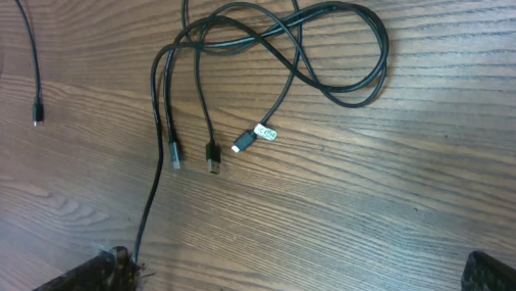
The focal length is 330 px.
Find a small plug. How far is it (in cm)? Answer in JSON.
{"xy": [247, 138], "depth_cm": 31.6}
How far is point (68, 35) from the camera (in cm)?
41.7
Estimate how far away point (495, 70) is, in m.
0.23
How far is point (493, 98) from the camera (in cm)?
23.2
